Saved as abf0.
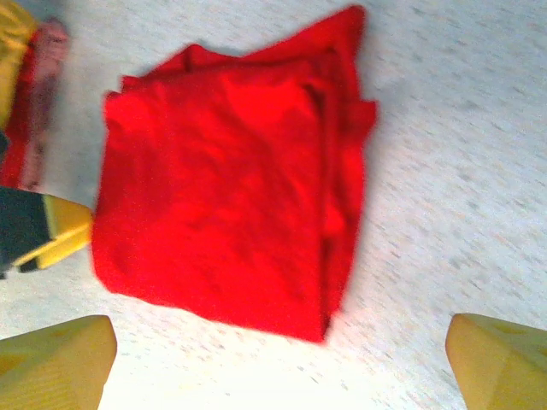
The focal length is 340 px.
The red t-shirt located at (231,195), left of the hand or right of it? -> left
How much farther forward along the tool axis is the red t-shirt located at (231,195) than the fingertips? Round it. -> around 15 cm
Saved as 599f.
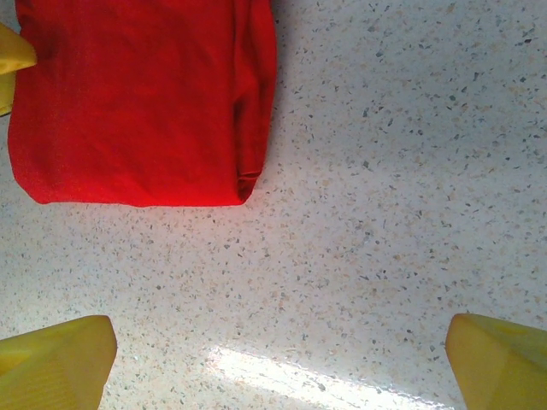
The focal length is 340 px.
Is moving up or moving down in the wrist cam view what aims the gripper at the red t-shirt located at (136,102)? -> up
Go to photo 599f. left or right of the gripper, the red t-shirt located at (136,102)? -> left
